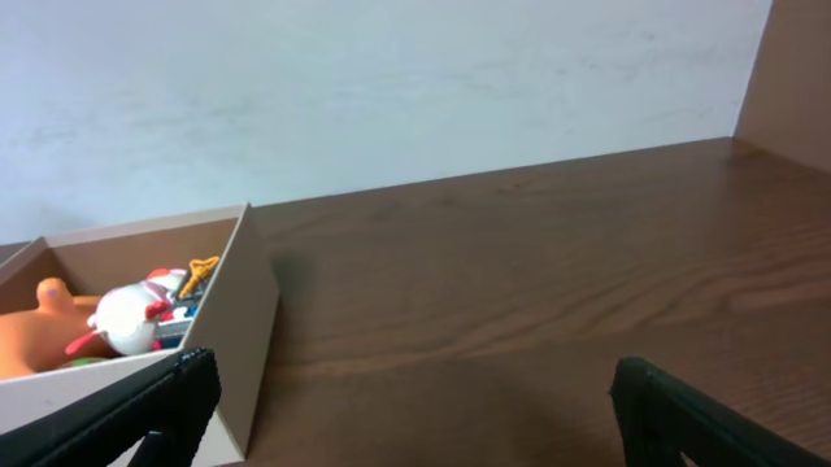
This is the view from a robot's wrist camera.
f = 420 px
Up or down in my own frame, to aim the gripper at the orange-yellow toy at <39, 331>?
Down.
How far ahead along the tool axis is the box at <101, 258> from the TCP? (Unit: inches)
Roughly 10.1 inches.
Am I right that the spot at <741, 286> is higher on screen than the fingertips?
Yes.
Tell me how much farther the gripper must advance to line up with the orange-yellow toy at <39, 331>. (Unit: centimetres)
Roughly 15.3 centimetres.
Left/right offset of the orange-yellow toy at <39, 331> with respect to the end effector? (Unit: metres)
Left by 0.250 metres.
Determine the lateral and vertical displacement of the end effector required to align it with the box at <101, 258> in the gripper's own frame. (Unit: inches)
Left by 11.0 inches / down by 4.2 inches.
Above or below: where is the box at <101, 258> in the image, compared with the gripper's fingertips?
Above.
